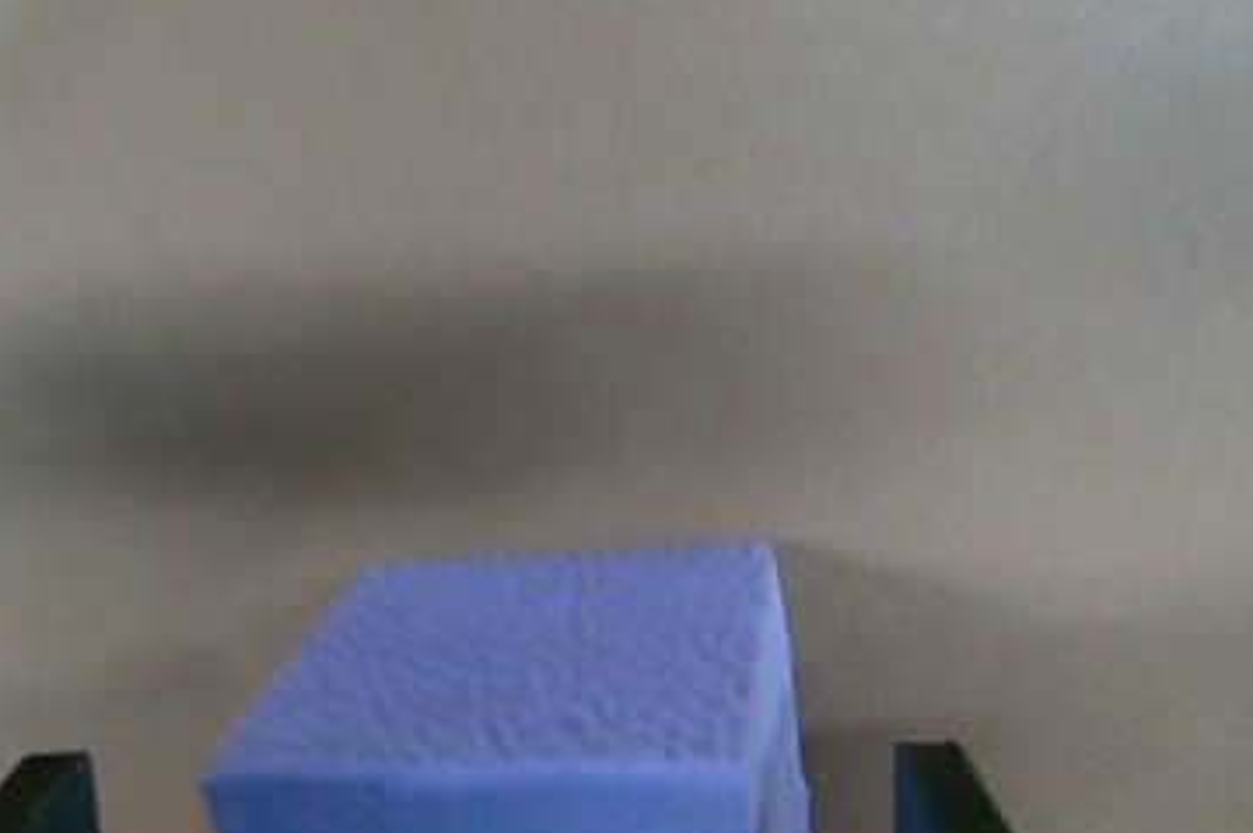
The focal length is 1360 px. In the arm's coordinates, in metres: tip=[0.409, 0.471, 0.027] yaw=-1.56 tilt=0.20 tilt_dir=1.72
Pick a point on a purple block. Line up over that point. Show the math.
Purple block: pixel (505, 810)
Going straight down, the gripper lands at: (500, 768)
Gap right in the image ≈ 0.010 m
Gap up in the image ≈ 0.014 m (measured in the arm's xy plane; from this camera angle, the point appears below the landing spot)
Image right, in the arm's axes = (cos(yaw), sin(yaw)) = (cos(-1.56), sin(-1.56)) = (0.011, -1.000)
Image up, in the arm's axes = (-sin(yaw), cos(yaw)) = (1.000, 0.011)
Move = gap right · image right + gap up · image up = 0.010 · (0.011, -1.000) + 0.014 · (1.000, 0.011) = (0.014, -0.010) m
Goal = tip + move = (0.409, 0.471) + (0.014, -0.010) = (0.423, 0.461) m
Distance to move = √(0.014² + (-0.010)²) = 0.017 m
Lined up already (within 0.02 m)? 0.017 < 0.02, so yes
